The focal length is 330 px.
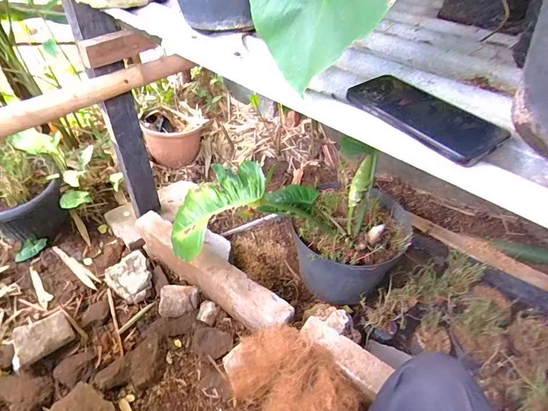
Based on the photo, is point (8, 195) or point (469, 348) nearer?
point (469, 348)

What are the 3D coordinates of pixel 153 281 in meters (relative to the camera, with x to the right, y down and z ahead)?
(-0.385, 0.242, 1.055)

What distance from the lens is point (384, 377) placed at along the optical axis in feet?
2.519

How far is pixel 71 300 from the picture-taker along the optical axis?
1014 mm

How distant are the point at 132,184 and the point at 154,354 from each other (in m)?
0.547

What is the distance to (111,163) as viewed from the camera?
1413 millimetres

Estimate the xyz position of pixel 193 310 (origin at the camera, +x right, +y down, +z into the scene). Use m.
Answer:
(-0.245, 0.317, 0.998)

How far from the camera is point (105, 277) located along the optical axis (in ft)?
3.470

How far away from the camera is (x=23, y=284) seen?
1.043 meters

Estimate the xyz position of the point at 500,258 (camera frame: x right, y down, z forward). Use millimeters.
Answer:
(791, 184, 1154)

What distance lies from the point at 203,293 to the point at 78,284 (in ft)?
1.306

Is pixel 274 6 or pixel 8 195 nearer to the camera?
pixel 274 6

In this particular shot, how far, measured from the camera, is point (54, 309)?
984 mm

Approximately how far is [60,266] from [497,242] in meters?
1.491

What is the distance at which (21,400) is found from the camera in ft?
2.651

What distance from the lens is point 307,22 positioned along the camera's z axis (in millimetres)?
389

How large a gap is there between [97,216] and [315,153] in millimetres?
990

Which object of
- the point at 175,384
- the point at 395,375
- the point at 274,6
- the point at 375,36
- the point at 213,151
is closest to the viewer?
the point at 274,6

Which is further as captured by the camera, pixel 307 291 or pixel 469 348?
pixel 307 291

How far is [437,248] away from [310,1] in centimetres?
100.8

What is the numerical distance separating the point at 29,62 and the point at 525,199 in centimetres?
175.0

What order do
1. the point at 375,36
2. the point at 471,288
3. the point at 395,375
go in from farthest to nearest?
the point at 471,288, the point at 375,36, the point at 395,375

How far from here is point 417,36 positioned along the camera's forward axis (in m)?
0.564
